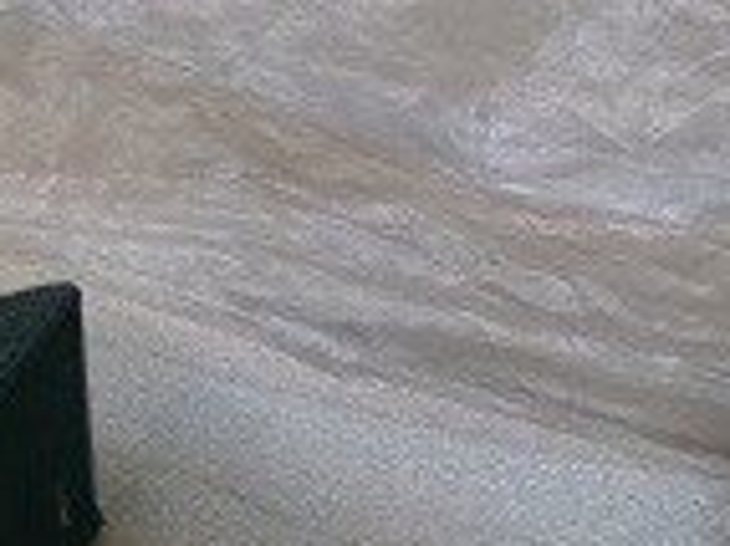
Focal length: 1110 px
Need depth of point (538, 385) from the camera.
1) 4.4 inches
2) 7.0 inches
1) 4.4 inches
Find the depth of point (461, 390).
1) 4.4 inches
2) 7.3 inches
1) 4.4 inches
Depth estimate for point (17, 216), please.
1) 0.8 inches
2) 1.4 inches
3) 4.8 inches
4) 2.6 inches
3) 4.8 inches
